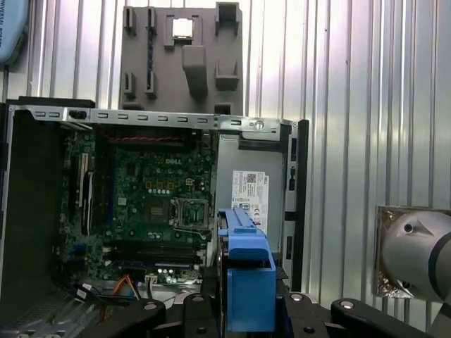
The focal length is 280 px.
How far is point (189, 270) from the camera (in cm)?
45.1
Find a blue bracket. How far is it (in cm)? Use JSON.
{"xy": [251, 285], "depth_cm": 11.9}
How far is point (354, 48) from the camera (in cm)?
50.4
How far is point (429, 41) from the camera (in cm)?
51.0
